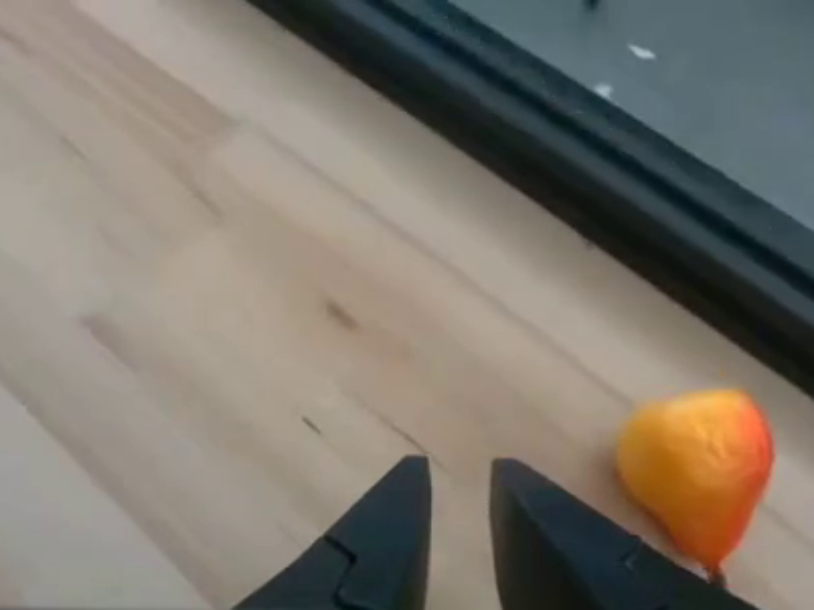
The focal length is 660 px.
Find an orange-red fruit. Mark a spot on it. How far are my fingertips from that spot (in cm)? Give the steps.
Where the fingertips would meet: pixel (474, 480), depth ≈ 10.9 cm
Orange-red fruit: pixel (695, 452), depth ≈ 13.3 cm
Forward = object depth − fingertip depth = 13.3 − 10.9 = 2.4 cm
Right of the fingertips ≈ 4.7 cm
Down from the fingertips ≈ -0.1 cm
Total distance = √(forward² + right² + down²) = √(2.4² + 4.7² + (-0.1)²) = 5.3 cm
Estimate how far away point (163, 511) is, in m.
0.138
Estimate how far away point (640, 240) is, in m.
0.171
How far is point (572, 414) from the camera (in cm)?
15.7
